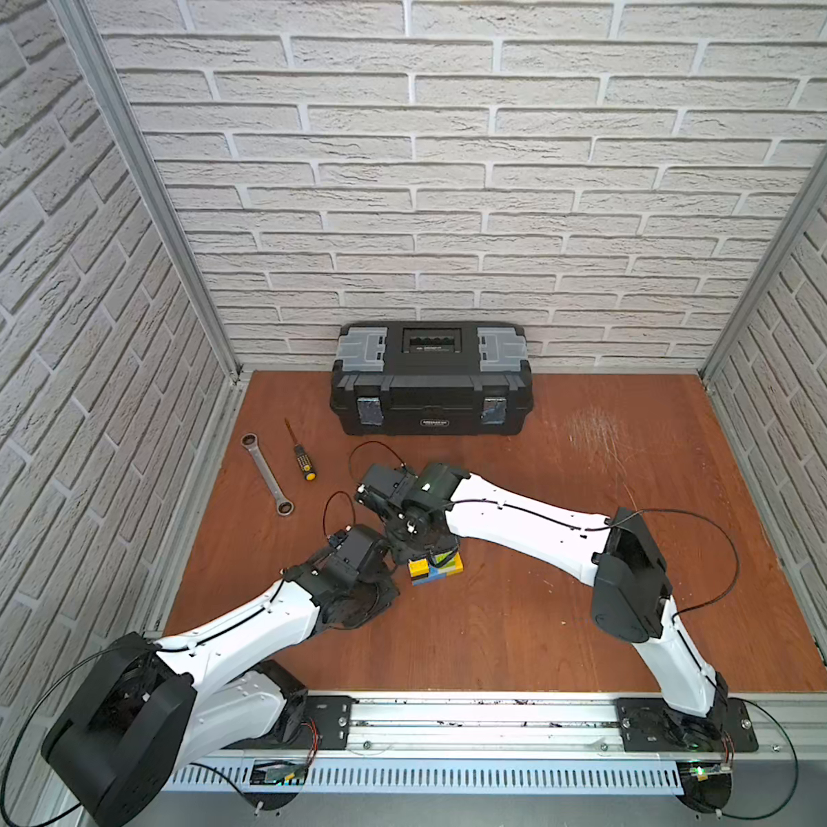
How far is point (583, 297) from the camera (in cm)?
111.5
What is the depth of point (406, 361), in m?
1.009
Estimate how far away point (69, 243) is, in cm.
71.7
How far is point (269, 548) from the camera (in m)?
0.935
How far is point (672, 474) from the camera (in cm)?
104.8
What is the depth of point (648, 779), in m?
0.719
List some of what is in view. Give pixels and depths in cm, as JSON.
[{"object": "aluminium base rail", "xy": [396, 728], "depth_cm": 77.1}, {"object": "white slotted cable duct", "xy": [233, 777], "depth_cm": 71.6}, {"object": "yellow black screwdriver", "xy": [304, 462], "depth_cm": 102.5}, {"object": "silver combination wrench", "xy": [283, 506], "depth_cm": 98.6}, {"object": "black plastic toolbox", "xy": [389, 378], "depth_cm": 97.0}]
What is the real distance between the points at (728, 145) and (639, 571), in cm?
76.2
